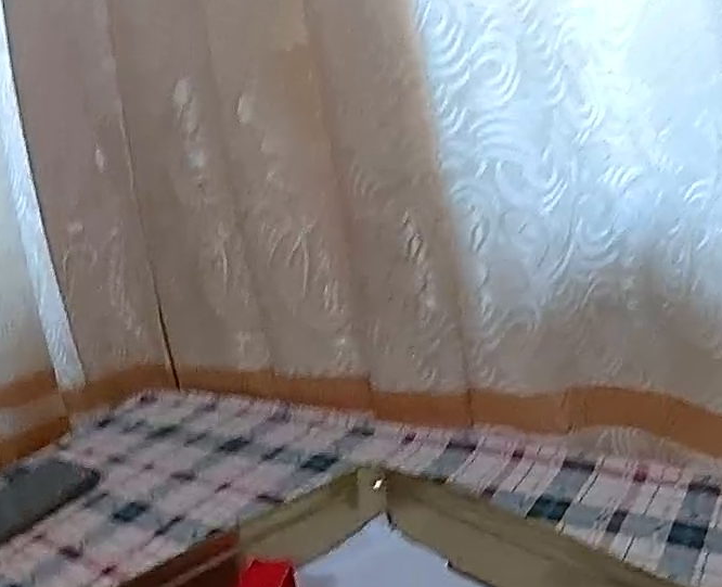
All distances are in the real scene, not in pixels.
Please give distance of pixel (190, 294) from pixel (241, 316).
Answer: Estimated: 60 millimeters.
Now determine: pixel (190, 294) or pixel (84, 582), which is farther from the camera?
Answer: Pixel (190, 294) is the more distant one.
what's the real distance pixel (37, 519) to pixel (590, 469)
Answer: The distance is about 381 millimeters.
